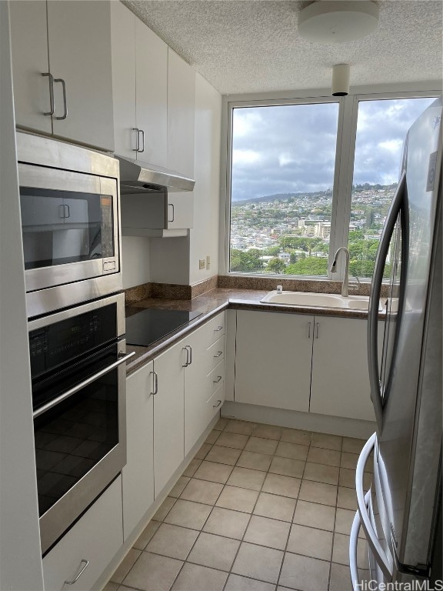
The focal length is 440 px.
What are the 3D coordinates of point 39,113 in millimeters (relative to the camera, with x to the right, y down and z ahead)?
(-501, -501, 1225)

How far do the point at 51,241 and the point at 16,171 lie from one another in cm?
65

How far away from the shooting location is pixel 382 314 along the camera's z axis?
2.83m

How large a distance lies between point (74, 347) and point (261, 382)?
1.98 m

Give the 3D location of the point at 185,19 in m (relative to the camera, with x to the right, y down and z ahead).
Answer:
(-0.17, -1.33, 2.15)

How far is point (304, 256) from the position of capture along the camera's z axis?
362 cm

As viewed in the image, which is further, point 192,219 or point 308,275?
point 308,275

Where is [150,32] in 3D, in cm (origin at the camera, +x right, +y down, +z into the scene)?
(-36, -134, 227)

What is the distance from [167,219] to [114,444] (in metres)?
1.36

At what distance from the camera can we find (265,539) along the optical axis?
2078 mm

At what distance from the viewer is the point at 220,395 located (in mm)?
3127

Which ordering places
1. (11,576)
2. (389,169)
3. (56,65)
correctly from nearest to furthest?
(11,576) < (56,65) < (389,169)

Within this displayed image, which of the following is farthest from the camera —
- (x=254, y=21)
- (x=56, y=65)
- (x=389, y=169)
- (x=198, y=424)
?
(x=389, y=169)

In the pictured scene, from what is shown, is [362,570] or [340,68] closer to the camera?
[362,570]

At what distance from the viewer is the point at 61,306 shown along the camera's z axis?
1300 millimetres

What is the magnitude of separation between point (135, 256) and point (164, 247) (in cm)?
24

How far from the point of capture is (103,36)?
4.86 feet

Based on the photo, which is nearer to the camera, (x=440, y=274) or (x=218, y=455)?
(x=440, y=274)

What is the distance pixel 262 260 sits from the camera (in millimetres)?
3717

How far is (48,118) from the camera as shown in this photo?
1.25 metres

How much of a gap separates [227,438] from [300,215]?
5.96ft

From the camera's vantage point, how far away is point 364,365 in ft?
9.61

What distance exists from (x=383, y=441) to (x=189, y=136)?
2307mm
